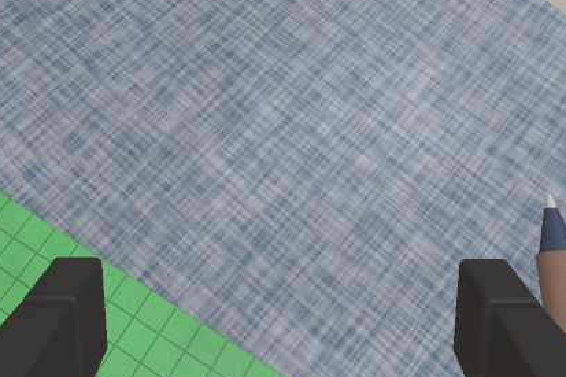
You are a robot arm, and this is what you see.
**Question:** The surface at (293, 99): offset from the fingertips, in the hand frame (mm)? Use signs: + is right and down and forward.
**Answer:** 5, -18, 101

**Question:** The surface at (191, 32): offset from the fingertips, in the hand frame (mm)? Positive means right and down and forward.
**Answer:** -32, -40, 115

